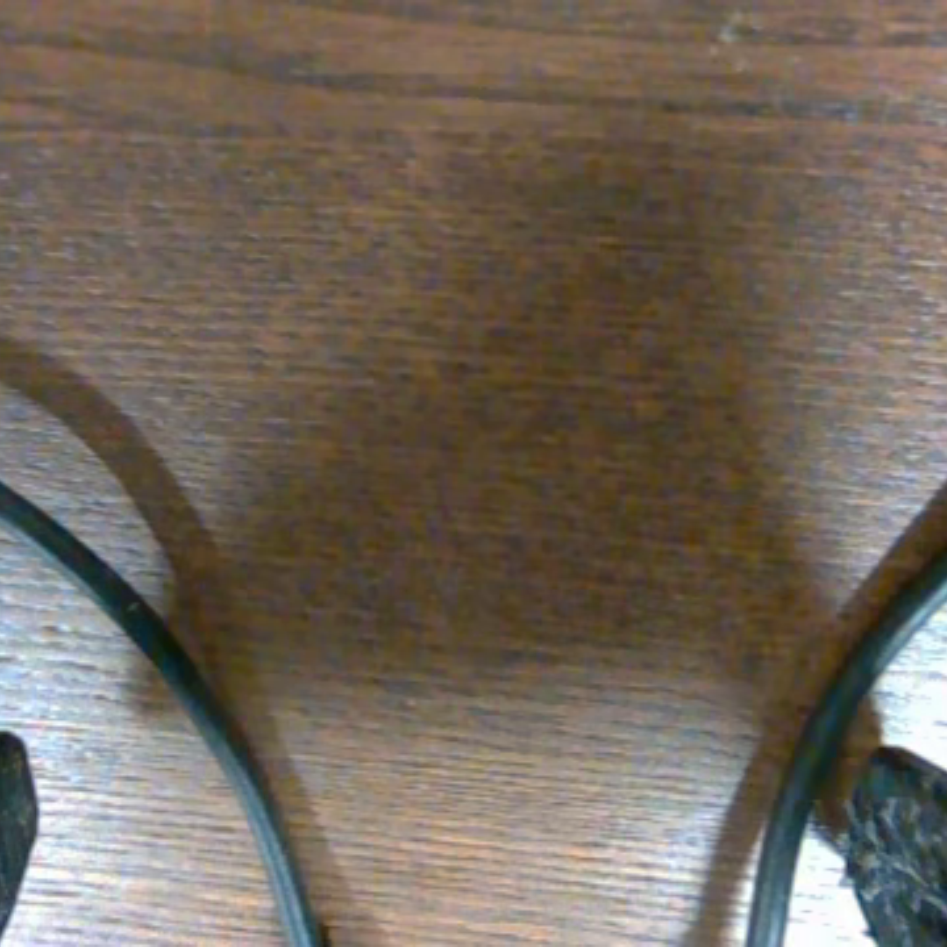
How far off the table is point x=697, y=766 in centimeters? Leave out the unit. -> 0.0
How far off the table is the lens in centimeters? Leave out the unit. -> 9.2
